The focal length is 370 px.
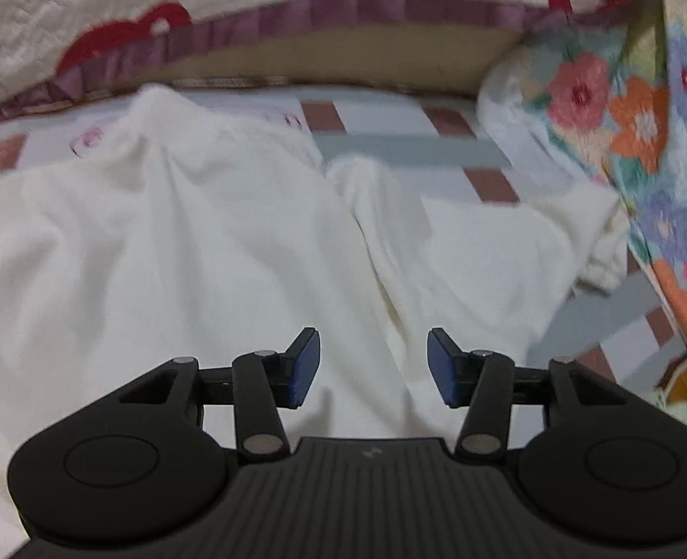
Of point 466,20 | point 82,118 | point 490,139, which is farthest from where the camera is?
point 490,139

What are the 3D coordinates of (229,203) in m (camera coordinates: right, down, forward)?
(-0.093, -0.060, 0.287)

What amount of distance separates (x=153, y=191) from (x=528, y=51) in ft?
1.862

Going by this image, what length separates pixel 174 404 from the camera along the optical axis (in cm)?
7.5

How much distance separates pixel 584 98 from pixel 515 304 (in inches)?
17.73

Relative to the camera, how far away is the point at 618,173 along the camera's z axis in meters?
0.507

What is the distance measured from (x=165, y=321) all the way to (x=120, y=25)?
1.175 ft

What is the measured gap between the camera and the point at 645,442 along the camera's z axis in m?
0.050

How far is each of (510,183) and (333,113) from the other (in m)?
0.251

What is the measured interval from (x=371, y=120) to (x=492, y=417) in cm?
44.3

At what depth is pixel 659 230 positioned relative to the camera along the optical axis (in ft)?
1.507

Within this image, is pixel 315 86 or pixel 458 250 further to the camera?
pixel 315 86

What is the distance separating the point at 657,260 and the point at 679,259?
0.052 meters

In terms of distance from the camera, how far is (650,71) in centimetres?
40.3

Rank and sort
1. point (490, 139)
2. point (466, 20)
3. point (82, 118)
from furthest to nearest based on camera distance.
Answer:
point (490, 139)
point (466, 20)
point (82, 118)

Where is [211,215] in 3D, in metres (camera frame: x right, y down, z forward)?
(-0.106, -0.049, 0.282)

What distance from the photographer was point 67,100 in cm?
34.9

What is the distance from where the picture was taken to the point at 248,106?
409 mm

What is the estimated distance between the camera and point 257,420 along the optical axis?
0.073 m

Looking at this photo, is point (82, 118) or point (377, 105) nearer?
point (82, 118)

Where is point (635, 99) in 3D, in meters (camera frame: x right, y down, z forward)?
(0.526, -0.316, 0.454)

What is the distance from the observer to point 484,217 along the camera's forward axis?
39.6 cm

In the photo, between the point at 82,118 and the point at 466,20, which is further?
the point at 466,20
